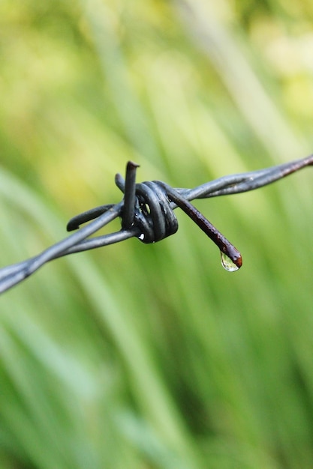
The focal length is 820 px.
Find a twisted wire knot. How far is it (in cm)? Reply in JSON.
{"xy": [153, 213], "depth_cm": 14.1}
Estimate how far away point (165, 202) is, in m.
0.141
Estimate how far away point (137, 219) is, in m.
0.143
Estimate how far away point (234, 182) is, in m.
0.166
